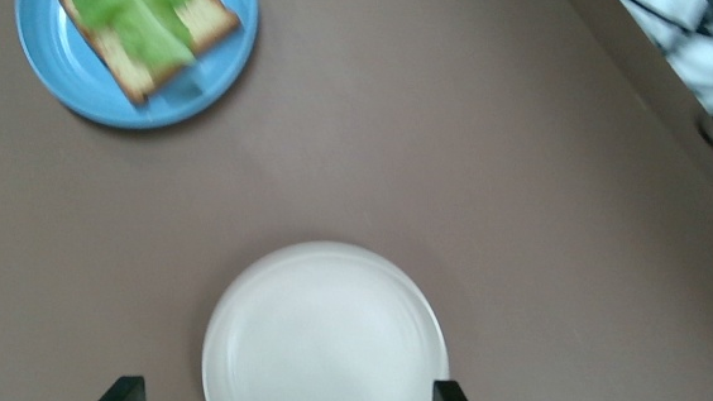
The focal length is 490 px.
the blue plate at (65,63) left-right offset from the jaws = Left: 20.8 cm
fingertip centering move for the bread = Left: 8.7 cm; up: 19.3 cm
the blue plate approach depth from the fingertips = 27.1 cm
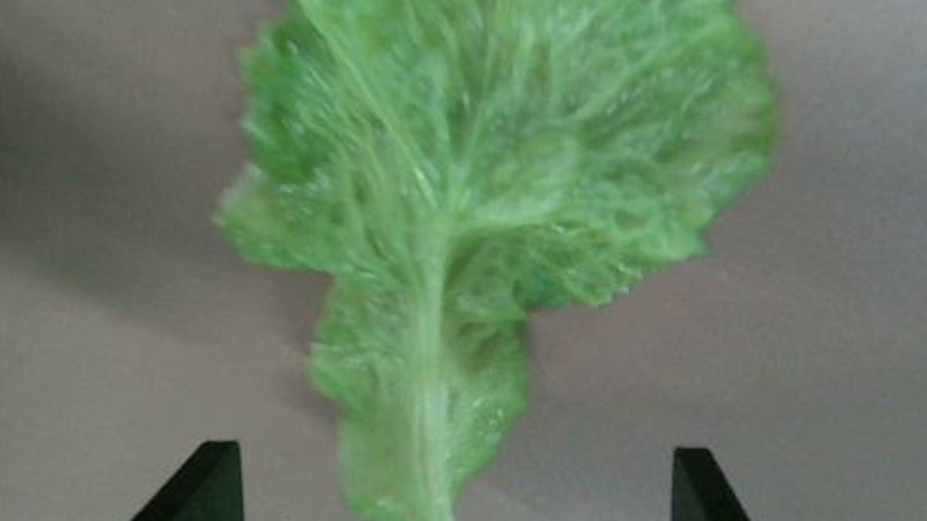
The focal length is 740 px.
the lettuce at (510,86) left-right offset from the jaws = Right: 1.0 cm
